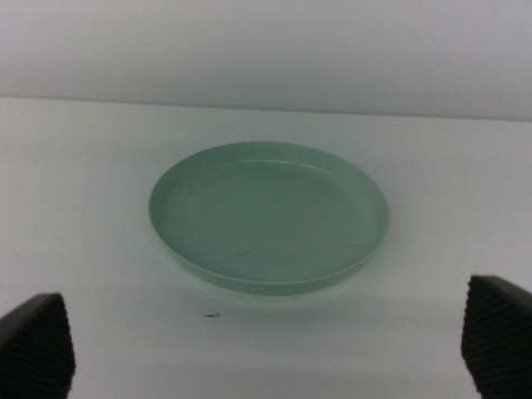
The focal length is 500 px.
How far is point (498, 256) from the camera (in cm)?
38.6
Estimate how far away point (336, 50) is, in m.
0.584
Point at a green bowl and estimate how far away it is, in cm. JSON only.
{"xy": [268, 212], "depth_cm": 41.8}
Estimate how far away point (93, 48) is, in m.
0.595
